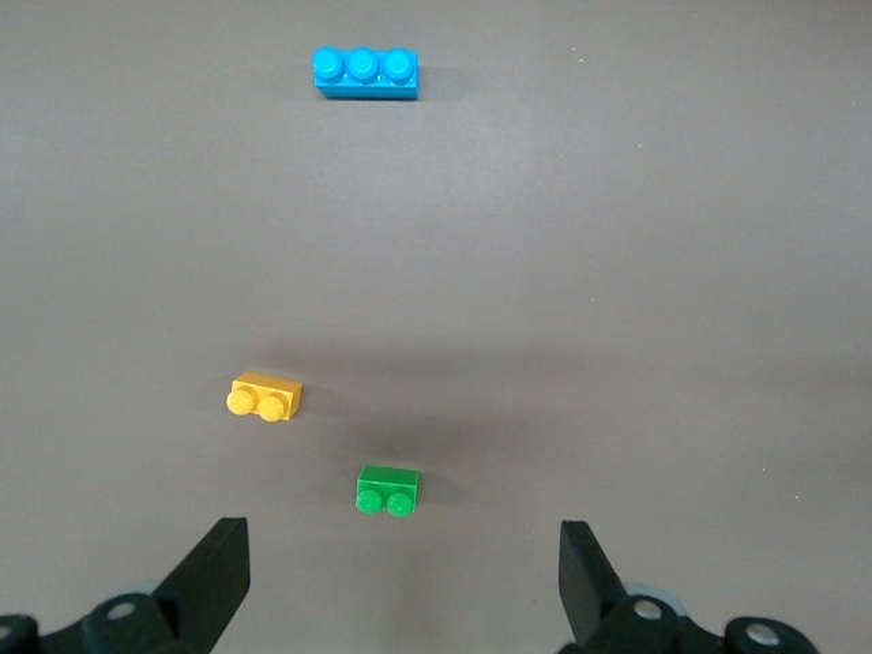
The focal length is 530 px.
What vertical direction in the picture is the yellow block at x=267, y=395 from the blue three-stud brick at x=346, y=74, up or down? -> Down
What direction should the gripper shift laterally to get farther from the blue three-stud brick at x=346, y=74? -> Right
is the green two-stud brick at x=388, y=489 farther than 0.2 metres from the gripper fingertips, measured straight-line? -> Yes
